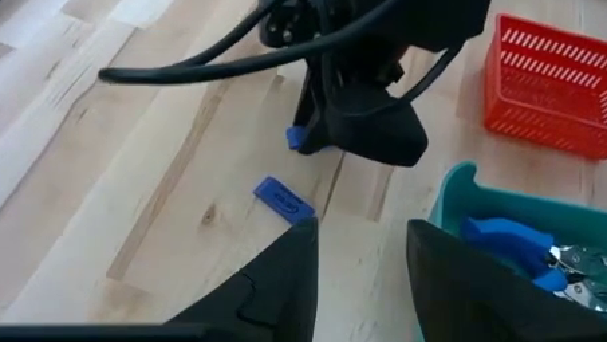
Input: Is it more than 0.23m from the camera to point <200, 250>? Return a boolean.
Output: true
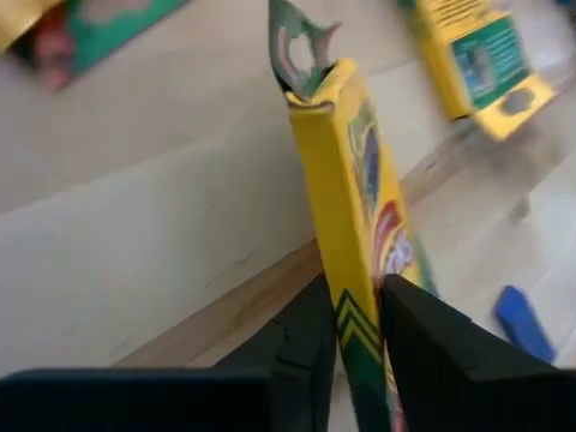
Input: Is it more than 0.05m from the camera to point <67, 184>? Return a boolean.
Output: true
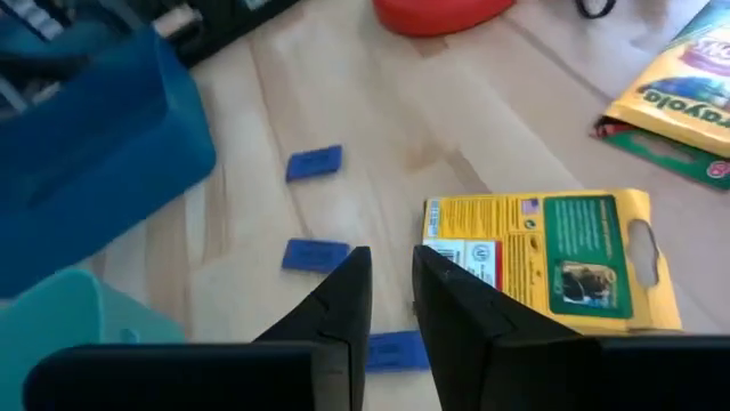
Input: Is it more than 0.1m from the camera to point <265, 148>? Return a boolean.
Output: true
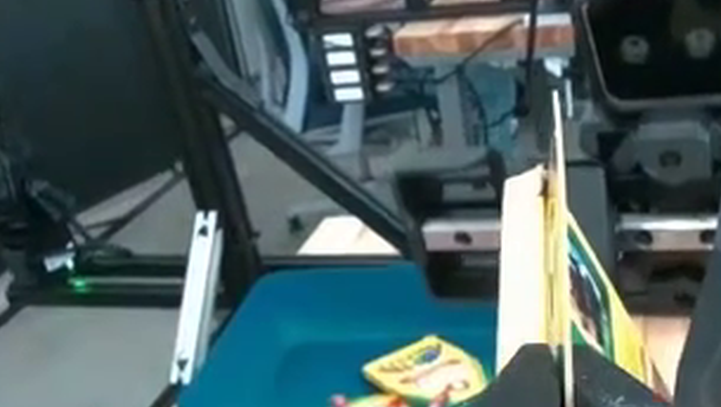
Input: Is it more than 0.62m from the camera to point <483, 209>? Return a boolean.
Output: false
